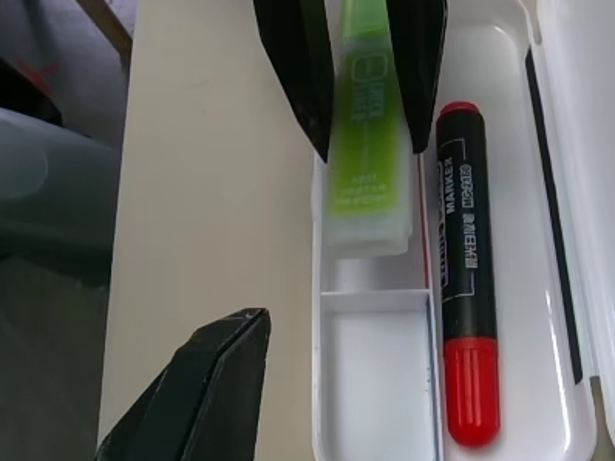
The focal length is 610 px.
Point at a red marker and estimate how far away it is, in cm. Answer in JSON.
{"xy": [465, 311], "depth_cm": 19.5}
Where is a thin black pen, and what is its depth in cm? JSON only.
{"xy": [560, 252], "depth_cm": 21.1}
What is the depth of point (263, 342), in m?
0.12
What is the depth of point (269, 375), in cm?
19.9
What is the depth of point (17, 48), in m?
1.13
